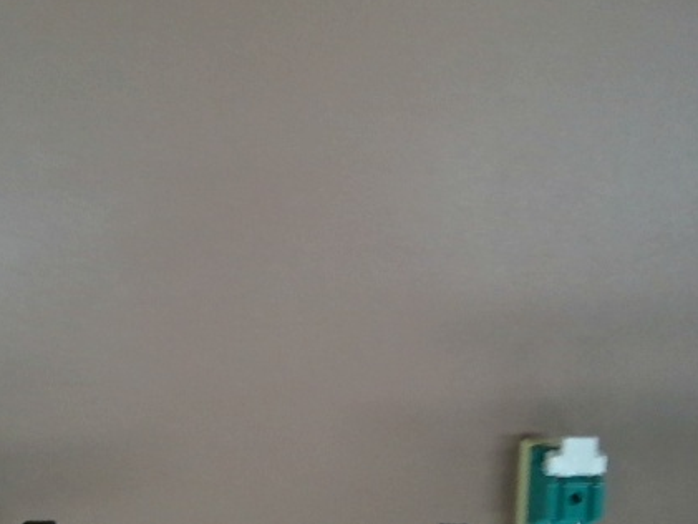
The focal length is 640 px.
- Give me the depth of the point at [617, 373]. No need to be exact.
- 51 centimeters
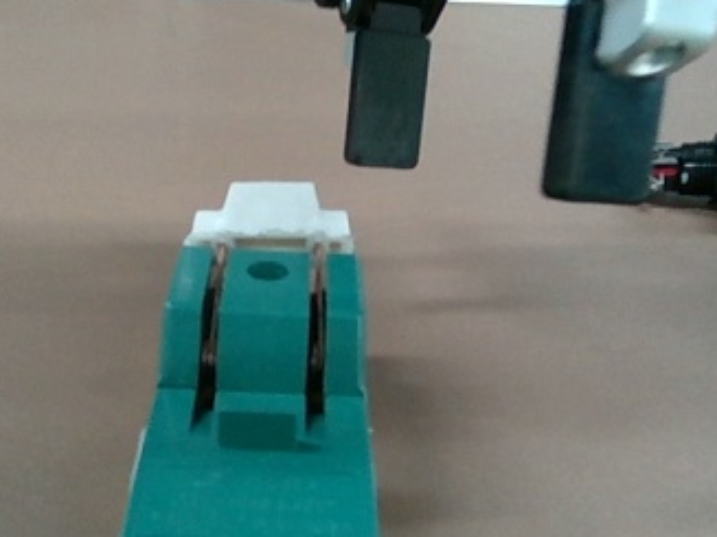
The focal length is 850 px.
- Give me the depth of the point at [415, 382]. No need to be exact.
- 23 centimeters
